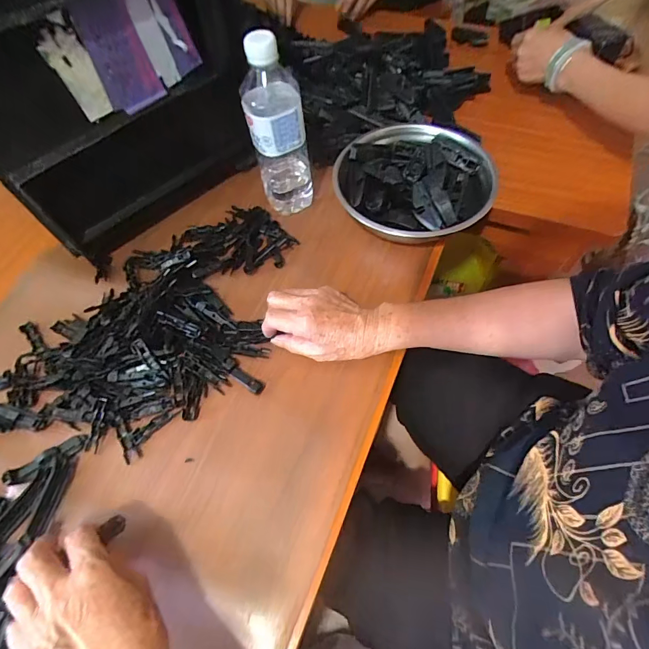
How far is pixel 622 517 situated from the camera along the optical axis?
233 millimetres

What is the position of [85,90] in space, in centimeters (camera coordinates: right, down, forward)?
(-23.8, -23.4, 38.4)

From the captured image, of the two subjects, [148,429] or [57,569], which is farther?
[148,429]

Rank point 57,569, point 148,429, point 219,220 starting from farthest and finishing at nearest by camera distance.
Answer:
point 219,220 > point 148,429 > point 57,569

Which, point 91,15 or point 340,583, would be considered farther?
point 340,583

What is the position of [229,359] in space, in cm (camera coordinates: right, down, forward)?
(-10.8, 3.9, 43.8)

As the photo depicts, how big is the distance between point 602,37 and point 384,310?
0.676 m

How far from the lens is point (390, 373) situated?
0.413 m

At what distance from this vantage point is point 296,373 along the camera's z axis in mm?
432

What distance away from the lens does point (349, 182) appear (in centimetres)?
50.0

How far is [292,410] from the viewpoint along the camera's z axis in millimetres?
414

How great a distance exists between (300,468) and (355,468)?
55 mm

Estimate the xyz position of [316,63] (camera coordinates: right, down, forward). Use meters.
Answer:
(-0.013, -0.414, 0.610)

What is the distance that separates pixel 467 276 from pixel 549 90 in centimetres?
37.9

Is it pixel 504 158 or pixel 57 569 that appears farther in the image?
pixel 504 158

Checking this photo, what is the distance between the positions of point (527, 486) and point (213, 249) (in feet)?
1.457

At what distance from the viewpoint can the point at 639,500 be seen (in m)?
0.227

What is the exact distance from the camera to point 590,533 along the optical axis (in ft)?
0.827

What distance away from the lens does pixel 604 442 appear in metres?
0.279

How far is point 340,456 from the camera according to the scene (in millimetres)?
391

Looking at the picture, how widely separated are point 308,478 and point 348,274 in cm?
26.8

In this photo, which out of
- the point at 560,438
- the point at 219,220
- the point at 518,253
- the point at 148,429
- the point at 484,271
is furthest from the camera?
the point at 484,271

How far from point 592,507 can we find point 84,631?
354 mm
